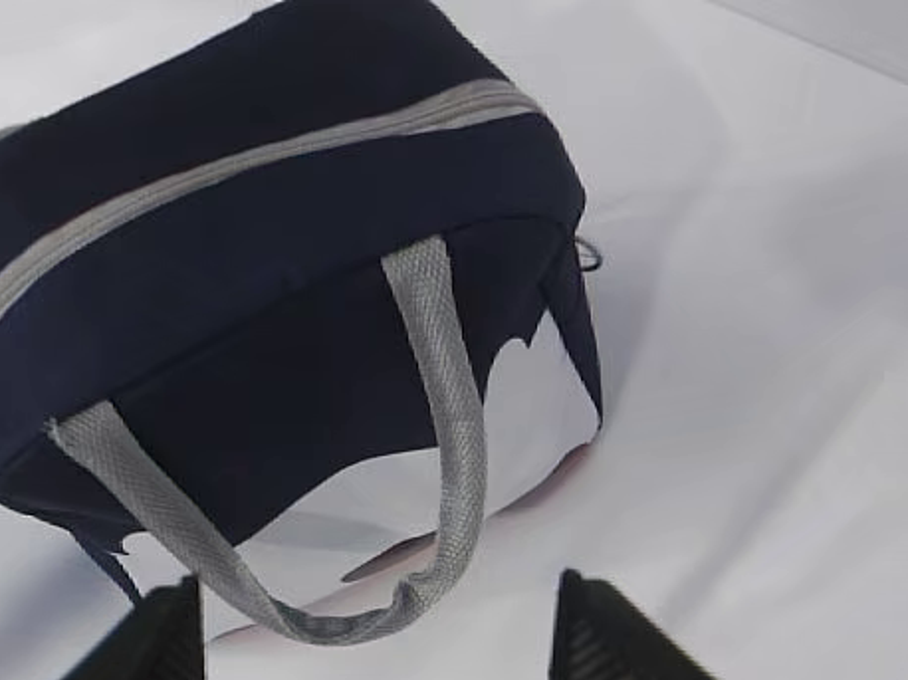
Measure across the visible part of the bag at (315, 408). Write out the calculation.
True span ≈ 20.7 cm
Endpoints: (153, 70), (415, 617)
Span in the image = √((415 - 153)² + (617 - 70)²) = 607 px
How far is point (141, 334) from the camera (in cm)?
28.2
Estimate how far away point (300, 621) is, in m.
0.338
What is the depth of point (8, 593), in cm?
50.7
